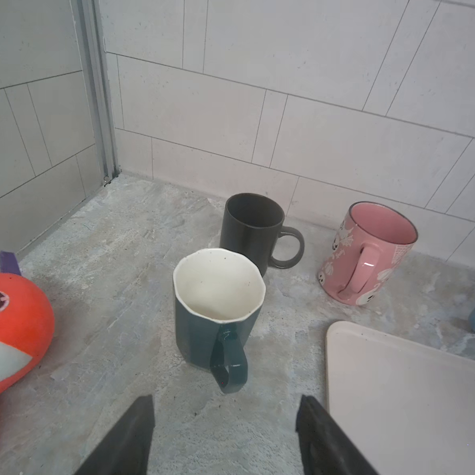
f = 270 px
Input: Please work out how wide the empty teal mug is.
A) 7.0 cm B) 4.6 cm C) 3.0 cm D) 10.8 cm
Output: A
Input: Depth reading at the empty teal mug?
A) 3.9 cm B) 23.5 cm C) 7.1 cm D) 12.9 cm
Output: B
